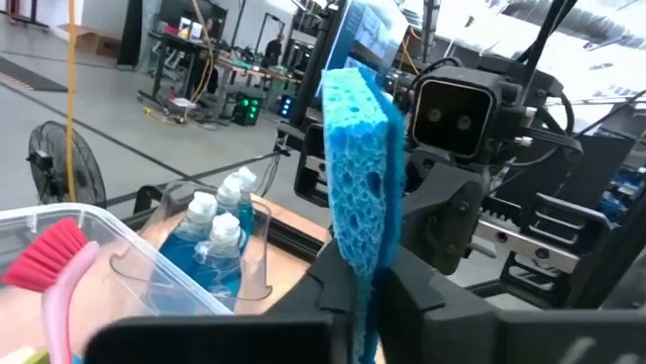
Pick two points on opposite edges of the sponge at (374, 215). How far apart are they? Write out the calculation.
Real span ≈ 1.6 cm
Edges: (332, 217), (400, 214)
Span in the image = √((400 - 332)² + (217 - 214)²) = 68 px
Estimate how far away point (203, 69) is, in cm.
441.5
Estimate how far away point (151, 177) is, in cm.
259.5
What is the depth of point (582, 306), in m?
0.537
